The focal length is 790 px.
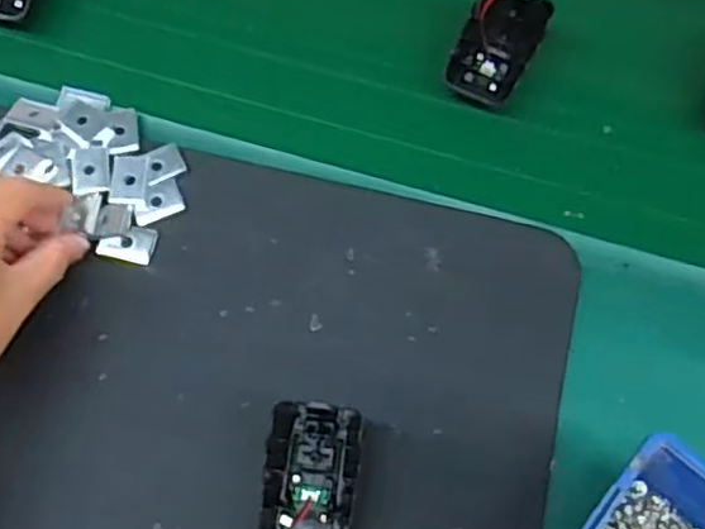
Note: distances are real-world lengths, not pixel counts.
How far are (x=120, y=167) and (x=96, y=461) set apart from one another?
0.514 ft

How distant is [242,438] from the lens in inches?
15.60

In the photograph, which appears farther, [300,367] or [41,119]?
[41,119]

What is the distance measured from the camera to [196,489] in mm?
388

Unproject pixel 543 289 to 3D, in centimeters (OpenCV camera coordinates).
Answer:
(10.3, 1.3, 42.2)

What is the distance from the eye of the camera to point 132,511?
1.263ft

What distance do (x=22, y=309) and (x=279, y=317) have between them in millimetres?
125

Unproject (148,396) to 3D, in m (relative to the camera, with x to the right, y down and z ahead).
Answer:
(-0.104, 0.068, 0.405)

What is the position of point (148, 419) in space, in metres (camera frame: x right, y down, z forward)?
(-0.103, 0.079, 0.401)

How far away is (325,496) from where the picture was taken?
37.6 cm

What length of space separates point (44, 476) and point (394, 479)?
17.2 centimetres

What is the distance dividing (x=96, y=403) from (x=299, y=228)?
0.139 m

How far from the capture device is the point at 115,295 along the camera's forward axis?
421mm

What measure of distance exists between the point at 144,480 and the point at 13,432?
0.070 metres

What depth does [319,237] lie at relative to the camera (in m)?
0.432

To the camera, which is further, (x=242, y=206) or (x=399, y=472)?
(x=242, y=206)

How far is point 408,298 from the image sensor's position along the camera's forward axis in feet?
1.378

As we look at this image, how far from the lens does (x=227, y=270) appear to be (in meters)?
0.426

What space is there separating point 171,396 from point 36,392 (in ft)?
0.223

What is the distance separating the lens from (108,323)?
41.7cm
